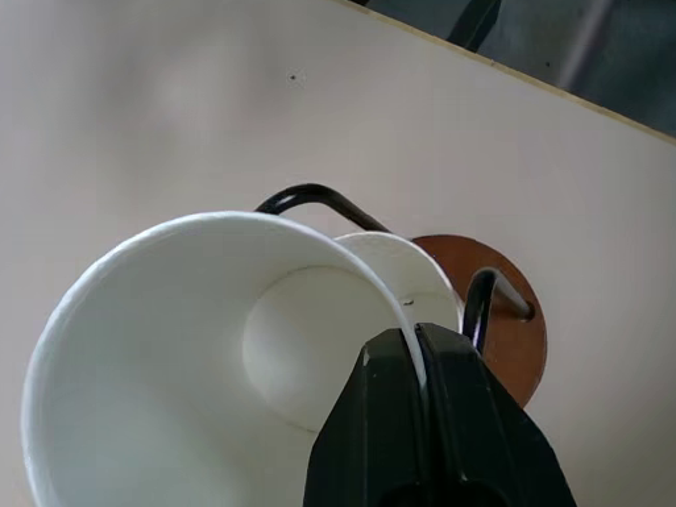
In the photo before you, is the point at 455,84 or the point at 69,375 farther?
the point at 455,84

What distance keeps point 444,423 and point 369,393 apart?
1.1cm

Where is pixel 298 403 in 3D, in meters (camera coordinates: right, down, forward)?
(-0.012, 0.045, 0.154)

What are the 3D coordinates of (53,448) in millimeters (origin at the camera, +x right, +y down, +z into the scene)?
(-46, 32, 83)

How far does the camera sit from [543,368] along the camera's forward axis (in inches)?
9.19

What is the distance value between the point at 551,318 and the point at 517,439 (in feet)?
0.619

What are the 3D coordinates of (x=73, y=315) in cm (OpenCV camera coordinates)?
(-4.1, 1.0, 8.0)

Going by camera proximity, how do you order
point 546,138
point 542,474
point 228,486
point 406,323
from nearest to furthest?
point 542,474, point 406,323, point 228,486, point 546,138

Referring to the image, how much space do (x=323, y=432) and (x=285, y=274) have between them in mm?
85

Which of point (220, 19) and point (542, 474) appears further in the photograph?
point (220, 19)

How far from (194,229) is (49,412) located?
0.124 ft

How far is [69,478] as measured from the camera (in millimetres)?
84

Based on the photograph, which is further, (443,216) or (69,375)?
(443,216)

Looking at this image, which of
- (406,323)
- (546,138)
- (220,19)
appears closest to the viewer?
(406,323)

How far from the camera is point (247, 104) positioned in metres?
0.318

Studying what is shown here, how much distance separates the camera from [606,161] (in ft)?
0.794

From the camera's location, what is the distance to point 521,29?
0.389 m

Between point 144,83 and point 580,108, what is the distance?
0.269 metres

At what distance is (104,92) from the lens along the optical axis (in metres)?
0.366

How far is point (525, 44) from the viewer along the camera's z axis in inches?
15.47

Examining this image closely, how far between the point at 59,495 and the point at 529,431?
0.241 ft

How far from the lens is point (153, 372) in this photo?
0.357ft

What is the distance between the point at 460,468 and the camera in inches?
2.30
